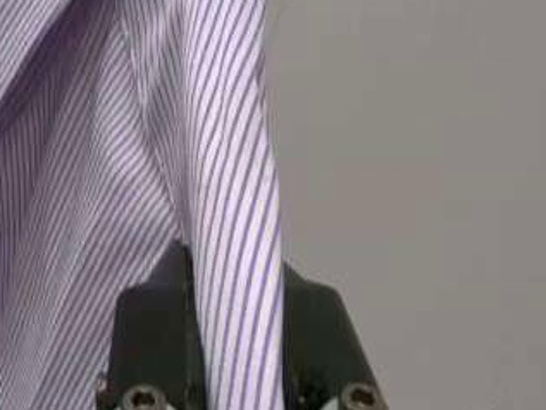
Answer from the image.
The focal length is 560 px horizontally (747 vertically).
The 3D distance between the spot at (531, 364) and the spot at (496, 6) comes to 27.8 centimetres.
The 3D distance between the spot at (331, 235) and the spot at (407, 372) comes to 15.0 centimetres.
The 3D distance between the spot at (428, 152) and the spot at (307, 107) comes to 14.8 centimetres.
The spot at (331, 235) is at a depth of 71.6 centimetres.
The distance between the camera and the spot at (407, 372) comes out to 68.2 centimetres.
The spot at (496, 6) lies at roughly 63.7 centimetres from the camera.
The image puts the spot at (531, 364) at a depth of 63.1 centimetres.
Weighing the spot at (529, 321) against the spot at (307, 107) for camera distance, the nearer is the spot at (529, 321).
